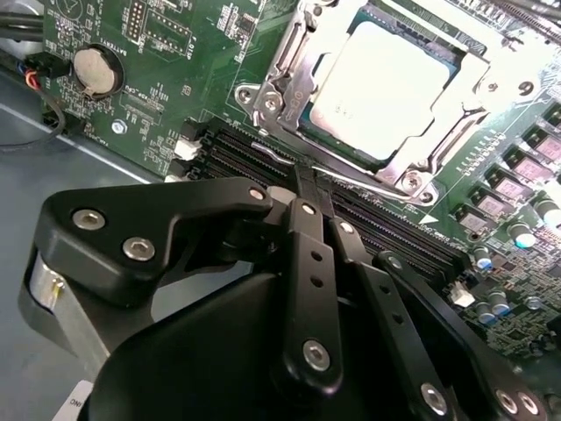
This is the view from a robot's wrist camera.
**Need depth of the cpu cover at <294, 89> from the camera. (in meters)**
The camera is 0.140 m from the cpu cover at <294, 89>.

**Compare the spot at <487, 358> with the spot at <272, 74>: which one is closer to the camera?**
The nearer one is the spot at <487, 358>.

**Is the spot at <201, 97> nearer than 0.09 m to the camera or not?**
No

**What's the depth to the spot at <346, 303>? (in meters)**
Somewhere near 0.093 m.

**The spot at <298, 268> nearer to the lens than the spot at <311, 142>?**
Yes

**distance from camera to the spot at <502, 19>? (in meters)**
Approximately 0.117 m.

